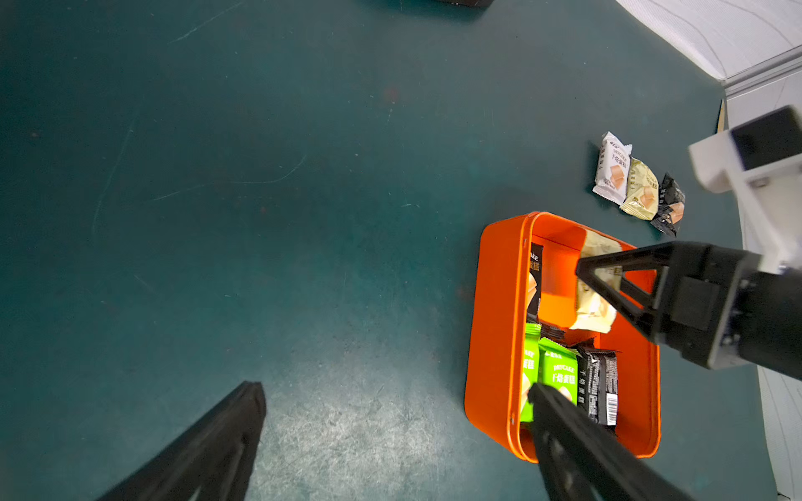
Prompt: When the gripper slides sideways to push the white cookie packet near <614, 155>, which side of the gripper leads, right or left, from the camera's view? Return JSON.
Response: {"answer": "right"}

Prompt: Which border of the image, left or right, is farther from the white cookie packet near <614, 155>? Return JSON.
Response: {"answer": "left"}

